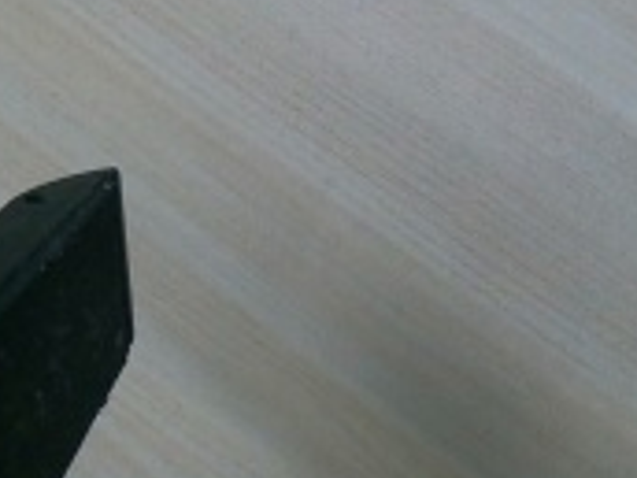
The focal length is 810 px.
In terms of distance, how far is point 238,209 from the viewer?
0.556 ft

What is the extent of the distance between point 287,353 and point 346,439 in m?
0.020

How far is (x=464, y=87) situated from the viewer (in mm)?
171

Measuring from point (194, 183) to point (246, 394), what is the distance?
0.146 feet

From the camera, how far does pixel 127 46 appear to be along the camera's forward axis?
17.8 centimetres

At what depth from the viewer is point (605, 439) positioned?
0.514 ft

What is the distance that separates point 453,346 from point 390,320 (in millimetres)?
13

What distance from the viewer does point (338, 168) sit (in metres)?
0.169

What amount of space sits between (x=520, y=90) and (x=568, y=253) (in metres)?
0.036

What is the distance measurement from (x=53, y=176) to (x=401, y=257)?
75 millimetres

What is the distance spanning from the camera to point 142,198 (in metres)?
0.171

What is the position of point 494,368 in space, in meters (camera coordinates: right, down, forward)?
(0.035, 0.025, 0.160)

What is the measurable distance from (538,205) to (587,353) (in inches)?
1.23

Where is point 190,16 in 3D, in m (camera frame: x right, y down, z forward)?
(-0.028, -0.050, 0.178)

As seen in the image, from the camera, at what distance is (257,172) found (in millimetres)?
170

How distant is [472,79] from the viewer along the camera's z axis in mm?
171

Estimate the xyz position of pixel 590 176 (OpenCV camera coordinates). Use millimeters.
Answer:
(57, -13, 166)

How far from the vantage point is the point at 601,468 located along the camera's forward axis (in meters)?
0.156
